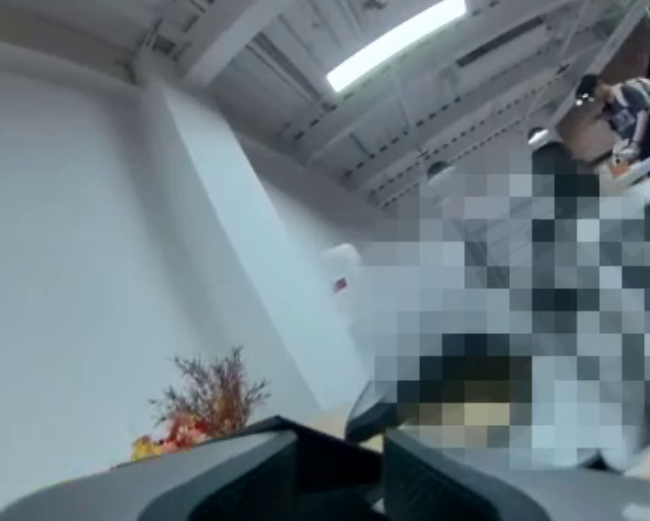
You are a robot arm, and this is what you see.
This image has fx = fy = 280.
Out of the point at [148, 482] and the point at [362, 180], closest to the camera is the point at [148, 482].
How much farther the point at [319, 182] is than the point at [94, 295] from the camera: 9.4 ft.
In the comparison between the point at [497, 480] and the point at [474, 55], the closer to the camera is the point at [497, 480].
From where the picture was taken, the point at [315, 59] is about 8.3 ft away.
